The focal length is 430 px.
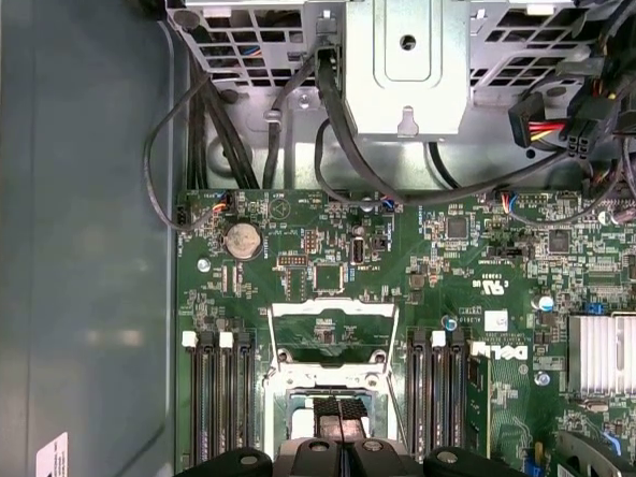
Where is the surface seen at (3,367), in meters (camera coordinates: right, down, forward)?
(-0.085, 0.035, 0.111)

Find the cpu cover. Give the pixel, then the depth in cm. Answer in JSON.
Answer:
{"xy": [333, 307], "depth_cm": 24.5}

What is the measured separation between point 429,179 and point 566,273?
0.095 metres

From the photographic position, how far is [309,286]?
24.5 cm

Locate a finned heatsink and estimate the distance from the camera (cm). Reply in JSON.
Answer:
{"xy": [611, 352], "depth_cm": 23.1}

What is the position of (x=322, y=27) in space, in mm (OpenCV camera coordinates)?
(2, -92, 187)

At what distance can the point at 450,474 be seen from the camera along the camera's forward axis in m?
0.100

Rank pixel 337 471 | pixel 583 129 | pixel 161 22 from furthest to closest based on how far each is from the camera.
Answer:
pixel 161 22 > pixel 583 129 > pixel 337 471

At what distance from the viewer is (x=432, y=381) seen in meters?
0.239

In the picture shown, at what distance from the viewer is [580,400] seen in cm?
23.9

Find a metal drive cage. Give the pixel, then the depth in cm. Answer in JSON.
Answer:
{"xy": [408, 62], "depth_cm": 16.7}

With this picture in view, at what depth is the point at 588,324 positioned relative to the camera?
234 mm

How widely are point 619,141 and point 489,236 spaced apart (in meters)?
0.085

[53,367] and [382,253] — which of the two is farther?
[382,253]

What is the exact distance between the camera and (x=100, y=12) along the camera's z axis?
0.164 meters

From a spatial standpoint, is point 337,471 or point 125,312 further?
point 125,312

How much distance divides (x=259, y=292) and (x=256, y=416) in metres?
0.071

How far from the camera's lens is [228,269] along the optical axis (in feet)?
0.809

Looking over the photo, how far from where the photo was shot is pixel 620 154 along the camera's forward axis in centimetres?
23.5

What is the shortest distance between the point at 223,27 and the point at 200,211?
10.1cm
